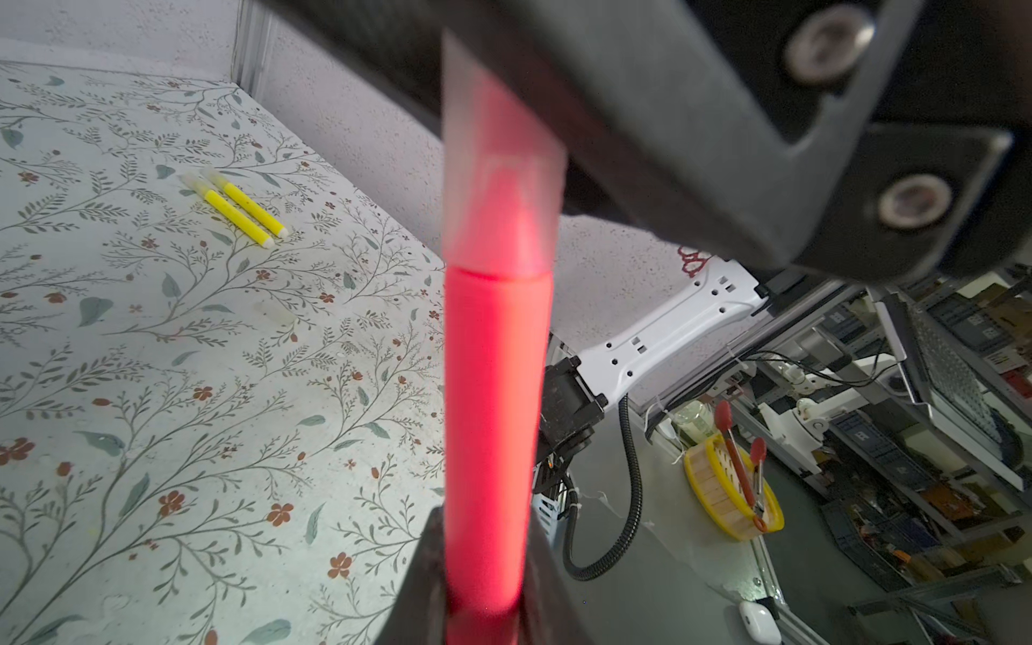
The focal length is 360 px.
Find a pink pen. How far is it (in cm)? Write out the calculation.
Pixel: (492, 294)
Edge pixels: (445, 340), (547, 340)
Size in pixels = 547 - 445 = 102 px
Physical size ≈ 1.5 cm
Distance = focal length × physical size / size in pixels = 360 × 1.5 / 102 = 5.3 cm
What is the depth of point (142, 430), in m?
0.284
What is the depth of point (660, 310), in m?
0.385
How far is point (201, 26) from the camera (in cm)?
61.9
